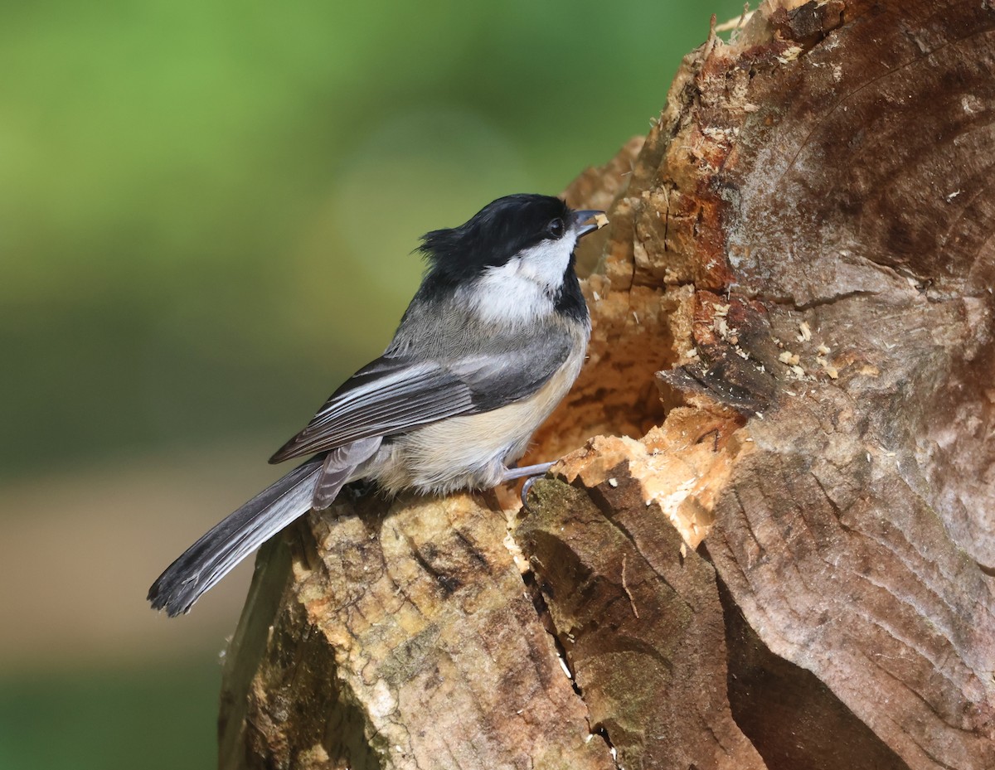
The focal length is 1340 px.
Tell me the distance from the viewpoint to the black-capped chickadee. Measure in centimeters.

27.7 centimetres

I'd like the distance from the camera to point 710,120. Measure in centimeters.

24.2 centimetres

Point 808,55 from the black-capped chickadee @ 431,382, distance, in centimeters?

9.8 centimetres

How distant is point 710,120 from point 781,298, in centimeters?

3.5 centimetres

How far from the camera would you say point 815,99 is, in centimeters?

23.5 centimetres

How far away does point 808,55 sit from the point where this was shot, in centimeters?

23.5 centimetres

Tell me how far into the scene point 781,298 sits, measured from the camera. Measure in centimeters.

23.6 centimetres

